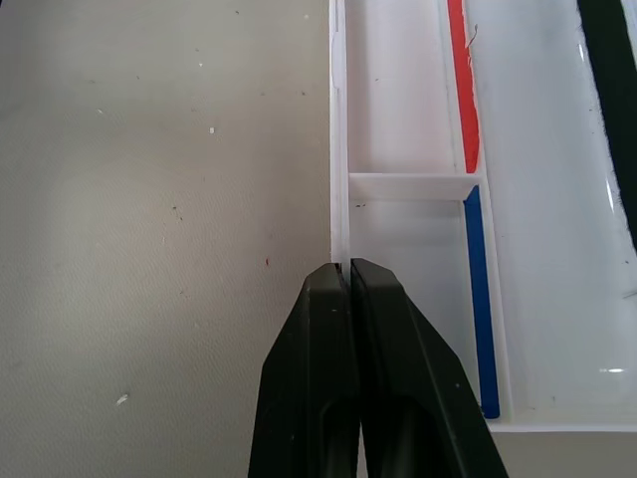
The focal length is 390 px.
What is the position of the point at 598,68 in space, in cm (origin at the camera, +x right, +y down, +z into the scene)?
(9.3, -5.5, 12.6)

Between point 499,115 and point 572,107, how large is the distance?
0.02m

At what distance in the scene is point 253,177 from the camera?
127 mm

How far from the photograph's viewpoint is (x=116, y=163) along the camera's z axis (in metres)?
0.13

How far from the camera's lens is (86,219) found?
0.12 meters

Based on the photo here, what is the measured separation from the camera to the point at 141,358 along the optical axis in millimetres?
112

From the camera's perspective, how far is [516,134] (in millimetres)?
123

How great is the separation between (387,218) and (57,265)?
0.10 m

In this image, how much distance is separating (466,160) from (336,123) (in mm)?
41

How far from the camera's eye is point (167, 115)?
134 mm

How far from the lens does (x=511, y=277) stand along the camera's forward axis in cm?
11.0

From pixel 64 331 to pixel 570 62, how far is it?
181 mm

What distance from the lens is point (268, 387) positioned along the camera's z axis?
2.44 inches

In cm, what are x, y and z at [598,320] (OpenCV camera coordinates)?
(8.0, 2.3, 10.8)

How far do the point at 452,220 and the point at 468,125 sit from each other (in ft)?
0.10

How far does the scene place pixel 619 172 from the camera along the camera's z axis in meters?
0.12

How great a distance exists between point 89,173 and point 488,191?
12.7 cm

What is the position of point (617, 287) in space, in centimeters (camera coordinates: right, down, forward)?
(8.7, 1.4, 11.0)
